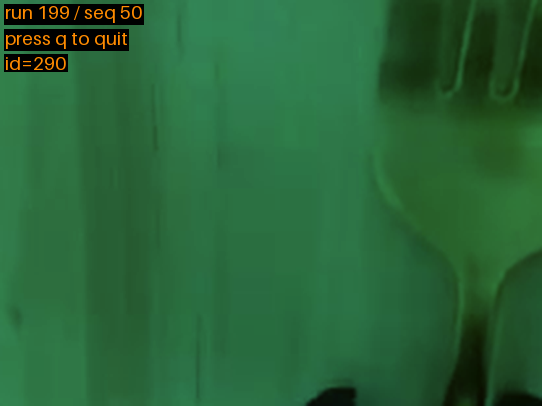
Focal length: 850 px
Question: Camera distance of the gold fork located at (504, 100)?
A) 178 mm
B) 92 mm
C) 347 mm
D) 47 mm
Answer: B) 92 mm

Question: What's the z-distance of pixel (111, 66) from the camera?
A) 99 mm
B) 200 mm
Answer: A) 99 mm

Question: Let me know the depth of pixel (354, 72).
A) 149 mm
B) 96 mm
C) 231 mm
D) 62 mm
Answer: B) 96 mm

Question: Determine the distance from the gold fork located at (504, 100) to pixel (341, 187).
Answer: 21 mm

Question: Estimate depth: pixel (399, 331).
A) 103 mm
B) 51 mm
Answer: A) 103 mm

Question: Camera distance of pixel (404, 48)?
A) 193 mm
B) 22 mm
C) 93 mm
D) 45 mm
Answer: C) 93 mm

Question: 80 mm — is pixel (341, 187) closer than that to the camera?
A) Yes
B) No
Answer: B) No

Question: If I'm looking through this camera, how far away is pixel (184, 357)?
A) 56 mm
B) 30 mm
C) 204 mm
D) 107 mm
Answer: D) 107 mm

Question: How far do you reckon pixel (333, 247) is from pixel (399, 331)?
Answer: 13 mm

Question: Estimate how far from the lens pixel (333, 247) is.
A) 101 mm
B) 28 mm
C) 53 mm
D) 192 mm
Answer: A) 101 mm

